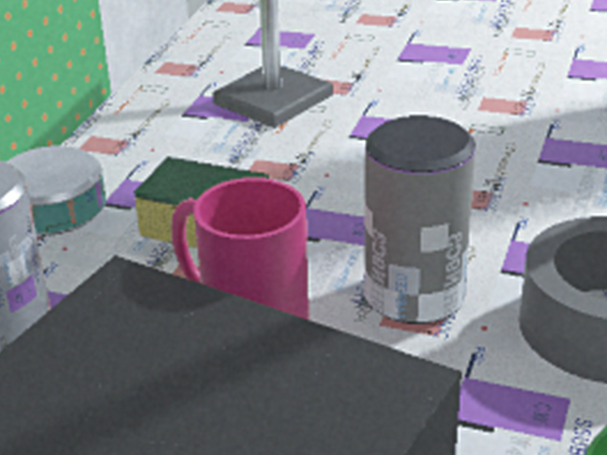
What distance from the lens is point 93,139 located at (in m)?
0.947

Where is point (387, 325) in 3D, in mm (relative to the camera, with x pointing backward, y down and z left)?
(-724, 64, -54)

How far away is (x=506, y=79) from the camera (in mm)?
1013

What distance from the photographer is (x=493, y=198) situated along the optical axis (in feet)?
2.782

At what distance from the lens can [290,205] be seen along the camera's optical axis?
0.675 m

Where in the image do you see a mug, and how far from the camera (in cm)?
(249,258), 63.4 cm

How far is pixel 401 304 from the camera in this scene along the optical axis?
28.07 inches

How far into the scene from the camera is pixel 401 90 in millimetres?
1002

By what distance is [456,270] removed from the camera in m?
0.707

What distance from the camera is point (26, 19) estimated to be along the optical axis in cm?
122.1
